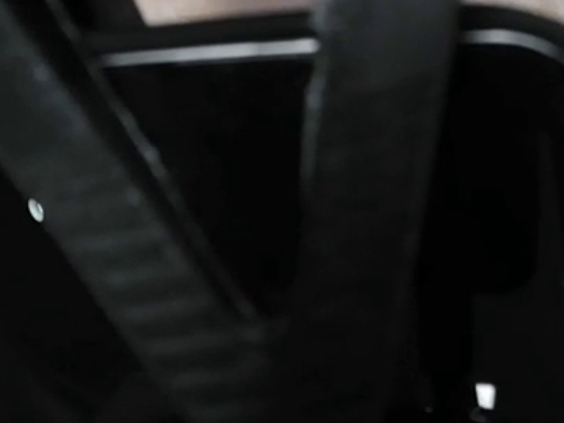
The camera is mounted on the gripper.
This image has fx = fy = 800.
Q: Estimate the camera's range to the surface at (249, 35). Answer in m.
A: That's 0.074 m.
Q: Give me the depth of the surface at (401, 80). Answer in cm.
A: The depth is 6.2 cm.
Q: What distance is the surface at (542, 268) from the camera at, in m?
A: 0.074 m.
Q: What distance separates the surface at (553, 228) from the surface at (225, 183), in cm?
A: About 3.1 cm, straight-line.
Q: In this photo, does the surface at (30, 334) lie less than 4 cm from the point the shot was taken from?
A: no
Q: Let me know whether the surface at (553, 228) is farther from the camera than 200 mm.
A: no
